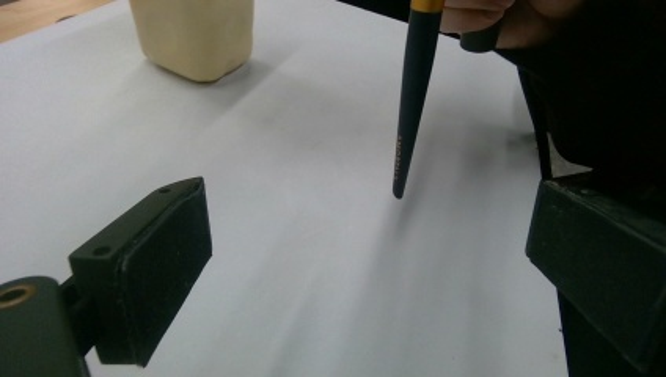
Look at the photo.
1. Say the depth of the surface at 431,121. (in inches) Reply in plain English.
Maybe 13.5 inches.
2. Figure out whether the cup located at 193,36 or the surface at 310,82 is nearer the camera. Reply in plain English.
The cup located at 193,36 is nearer the lens.
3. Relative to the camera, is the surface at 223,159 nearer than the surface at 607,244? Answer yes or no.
no
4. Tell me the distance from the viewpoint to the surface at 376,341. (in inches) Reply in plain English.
About 7.6 inches from the camera.
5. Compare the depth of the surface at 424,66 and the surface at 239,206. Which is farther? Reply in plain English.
the surface at 239,206
